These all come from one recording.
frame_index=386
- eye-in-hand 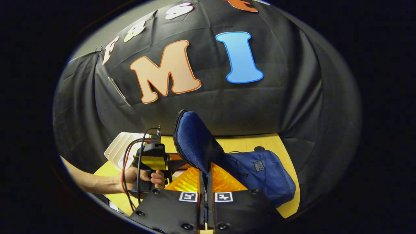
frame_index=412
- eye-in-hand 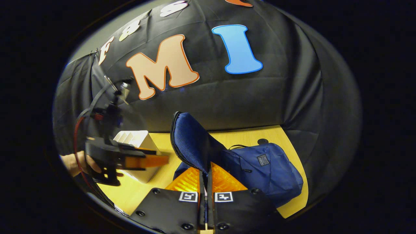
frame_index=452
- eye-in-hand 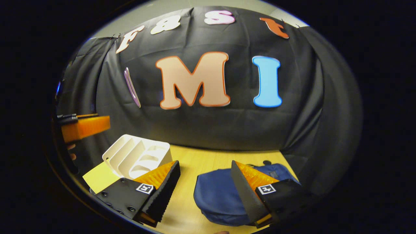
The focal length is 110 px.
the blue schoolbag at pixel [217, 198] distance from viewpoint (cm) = 25.2
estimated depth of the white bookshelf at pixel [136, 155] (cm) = 37.3
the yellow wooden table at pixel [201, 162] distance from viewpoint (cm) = 53.0
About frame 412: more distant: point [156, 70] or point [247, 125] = point [247, 125]
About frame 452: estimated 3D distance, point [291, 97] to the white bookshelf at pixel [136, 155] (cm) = 82.9
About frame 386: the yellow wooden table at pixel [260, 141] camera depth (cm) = 49.0
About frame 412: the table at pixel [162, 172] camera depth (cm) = 39.0
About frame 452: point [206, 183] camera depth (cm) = 32.0
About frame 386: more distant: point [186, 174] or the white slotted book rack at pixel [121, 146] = white slotted book rack at pixel [121, 146]
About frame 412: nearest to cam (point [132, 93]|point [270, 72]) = point [270, 72]
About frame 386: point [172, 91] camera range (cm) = 47.2
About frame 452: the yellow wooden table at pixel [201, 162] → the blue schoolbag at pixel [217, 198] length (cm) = 28.9
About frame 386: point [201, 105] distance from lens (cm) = 49.1
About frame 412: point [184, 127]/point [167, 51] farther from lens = point [167, 51]
